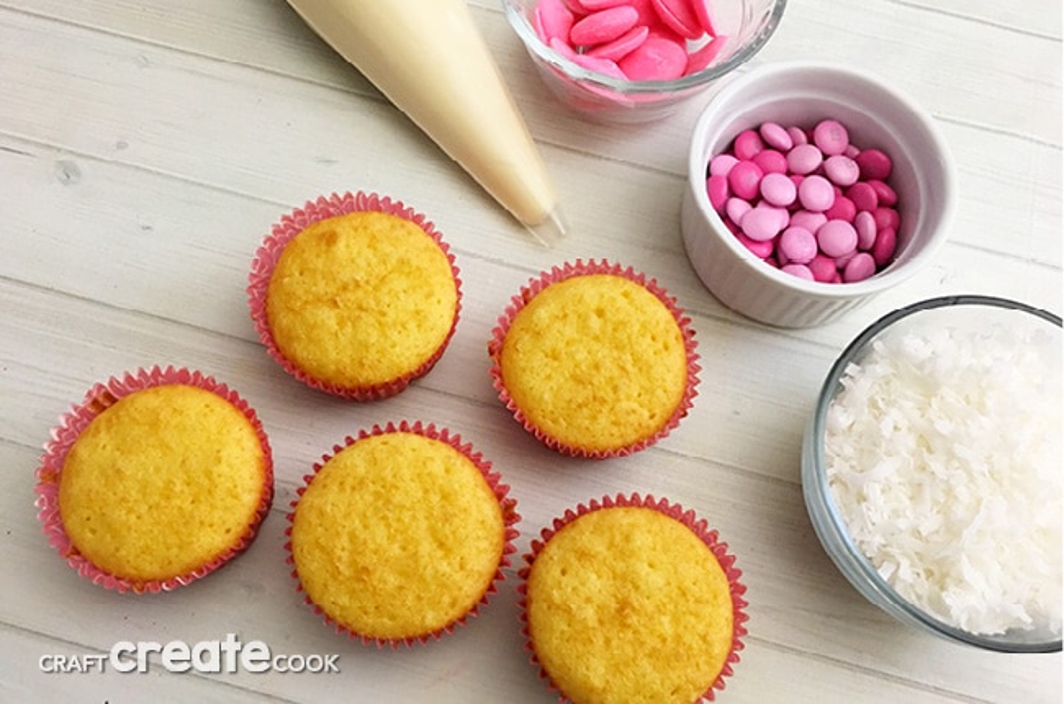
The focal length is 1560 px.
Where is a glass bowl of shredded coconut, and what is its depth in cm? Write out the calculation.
Position in the image: (946, 470)
Edges: (930, 300), (969, 644)
Size in pixels = sqrt((969 - 930)**2 + (644 - 300)**2) = 346 px
Actual size ~ 10.4 cm
Depth = focal length * actual size / size in pixels = 1560 * 10.4 / 346 = 46.9 cm
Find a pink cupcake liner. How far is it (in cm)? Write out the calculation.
Position in the image: (82, 423)
Edges: (48, 541), (236, 393)
Size in pixels = sqrt((236 - 48)**2 + (541 - 393)**2) = 239 px
Actual size ~ 7.4 cm
Depth = focal length * actual size / size in pixels = 1560 * 7.4 / 239 = 48.3 cm
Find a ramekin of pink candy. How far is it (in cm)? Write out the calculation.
Position in the image: (812, 194)
Edges: (685, 246), (943, 141)
Size in pixels = sqrt((943 - 685)**2 + (246 - 141)**2) = 279 px
Actual size ~ 9.2 cm
Depth = focal length * actual size / size in pixels = 1560 * 9.2 / 279 = 51.4 cm
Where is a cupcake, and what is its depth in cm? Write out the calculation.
Position in the image: (154, 480)
Edges: (49, 537), (261, 424)
Size in pixels = sqrt((261 - 49)**2 + (537 - 424)**2) = 240 px
Actual size ~ 7.2 cm
Depth = focal length * actual size / size in pixels = 1560 * 7.2 / 240 = 46.8 cm
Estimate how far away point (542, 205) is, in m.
0.532
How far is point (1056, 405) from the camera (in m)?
0.477
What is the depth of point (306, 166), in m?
0.542
